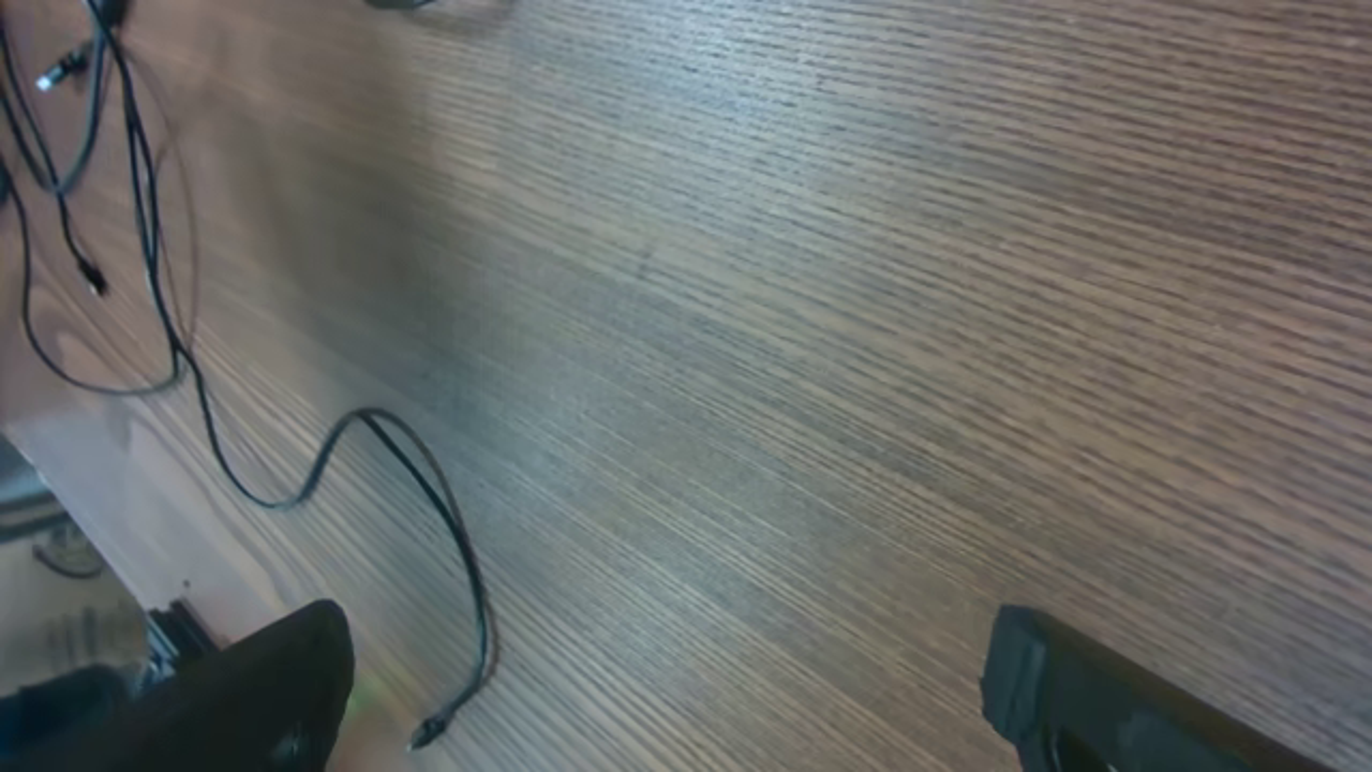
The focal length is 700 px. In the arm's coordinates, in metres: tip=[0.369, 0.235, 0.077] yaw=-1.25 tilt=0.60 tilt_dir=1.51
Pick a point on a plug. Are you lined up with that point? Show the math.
Plug: pixel (429, 732)
Spot straight below the gripper: (878, 465)
Offset right in the image ~ -0.195 m
Offset up in the image ~ -0.166 m
Image right, in the arm's axes = (cos(yaw), sin(yaw)) = (cos(-1.25), sin(-1.25)) = (0.315, -0.949)
Image up, in the arm's axes = (-sin(yaw), cos(yaw)) = (0.949, 0.315)
Move = offset right * image right + offset up * image up = -0.195 * (0.315, -0.949) + (-0.166) * (0.949, 0.315) = (-0.219, 0.133) m
New position = tip + move = (0.369, 0.235) + (-0.219, 0.133) = (0.150, 0.368) m
Length of the move = sqrt((-0.219)**2 + 0.133**2) = 0.256 m
Lined up (within 0.02 m)? 0.256 >= 0.02, so no
